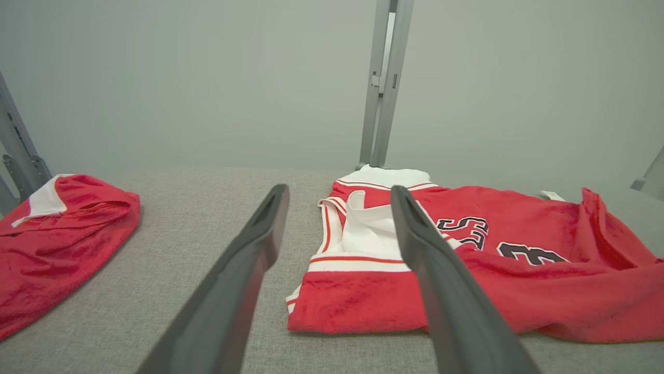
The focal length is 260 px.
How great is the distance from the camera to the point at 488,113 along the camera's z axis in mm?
711

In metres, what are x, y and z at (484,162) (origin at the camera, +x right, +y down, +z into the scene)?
(0.480, -0.048, 0.786)

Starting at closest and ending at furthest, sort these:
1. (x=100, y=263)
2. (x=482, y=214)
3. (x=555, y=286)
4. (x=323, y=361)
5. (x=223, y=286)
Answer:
(x=223, y=286)
(x=323, y=361)
(x=555, y=286)
(x=100, y=263)
(x=482, y=214)

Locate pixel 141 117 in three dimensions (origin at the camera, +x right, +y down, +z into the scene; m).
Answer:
(-0.523, -0.168, 0.693)

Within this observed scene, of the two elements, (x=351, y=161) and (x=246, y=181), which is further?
(x=351, y=161)

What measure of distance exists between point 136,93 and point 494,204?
2.782 feet

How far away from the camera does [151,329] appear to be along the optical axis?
194 mm

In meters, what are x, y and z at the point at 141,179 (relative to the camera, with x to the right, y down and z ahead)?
(-0.304, 0.003, 0.403)

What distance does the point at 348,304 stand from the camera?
0.200 m

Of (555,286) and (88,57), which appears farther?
(88,57)

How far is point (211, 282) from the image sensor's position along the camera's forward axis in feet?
0.208

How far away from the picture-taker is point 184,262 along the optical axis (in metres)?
0.251

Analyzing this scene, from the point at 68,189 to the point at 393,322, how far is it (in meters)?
0.358

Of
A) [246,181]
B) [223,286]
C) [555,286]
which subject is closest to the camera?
[223,286]

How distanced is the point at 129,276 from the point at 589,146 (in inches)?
45.74

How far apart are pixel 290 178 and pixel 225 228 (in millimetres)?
147

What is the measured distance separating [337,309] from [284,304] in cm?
5.0

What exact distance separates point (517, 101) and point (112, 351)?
92.5 centimetres

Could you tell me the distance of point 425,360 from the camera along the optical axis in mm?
185

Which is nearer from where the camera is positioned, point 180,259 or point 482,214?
point 180,259

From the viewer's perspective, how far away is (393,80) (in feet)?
2.175

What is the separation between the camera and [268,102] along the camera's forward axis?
0.687m

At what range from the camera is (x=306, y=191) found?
0.376 m
